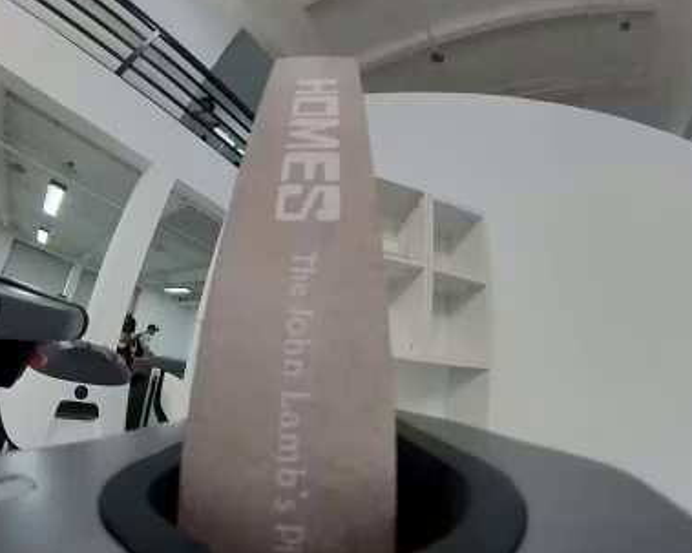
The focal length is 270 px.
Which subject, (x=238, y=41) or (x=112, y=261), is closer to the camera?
(x=112, y=261)

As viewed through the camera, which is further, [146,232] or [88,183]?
[88,183]

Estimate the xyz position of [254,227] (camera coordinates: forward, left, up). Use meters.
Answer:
(0.082, 0.028, 0.016)

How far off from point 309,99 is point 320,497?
142 millimetres

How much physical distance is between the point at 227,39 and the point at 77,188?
2.414 meters

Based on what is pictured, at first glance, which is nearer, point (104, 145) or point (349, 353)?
point (349, 353)

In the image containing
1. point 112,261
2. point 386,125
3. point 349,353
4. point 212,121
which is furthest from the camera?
point 212,121

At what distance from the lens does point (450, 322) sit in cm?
118.4

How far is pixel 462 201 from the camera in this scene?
130.7cm

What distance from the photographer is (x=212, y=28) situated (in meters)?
2.293

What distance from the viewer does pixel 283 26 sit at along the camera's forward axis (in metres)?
3.052

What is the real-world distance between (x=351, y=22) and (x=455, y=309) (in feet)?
14.106

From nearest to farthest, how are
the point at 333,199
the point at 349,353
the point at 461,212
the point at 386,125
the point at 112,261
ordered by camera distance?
the point at 349,353, the point at 333,199, the point at 461,212, the point at 112,261, the point at 386,125

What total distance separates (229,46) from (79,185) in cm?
236.3

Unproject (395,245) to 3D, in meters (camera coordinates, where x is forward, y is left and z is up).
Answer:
(0.961, -0.173, 0.108)

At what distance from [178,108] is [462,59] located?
3.904m

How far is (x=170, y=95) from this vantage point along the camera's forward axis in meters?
1.962

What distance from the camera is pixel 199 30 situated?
2.160 m

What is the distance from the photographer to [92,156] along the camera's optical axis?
163.6 centimetres

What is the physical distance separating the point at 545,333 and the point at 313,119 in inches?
45.94

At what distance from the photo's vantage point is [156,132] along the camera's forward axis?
5.298ft

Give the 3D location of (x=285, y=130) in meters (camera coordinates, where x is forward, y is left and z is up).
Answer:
(0.102, 0.023, 0.059)

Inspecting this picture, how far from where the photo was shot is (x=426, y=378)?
1.169m
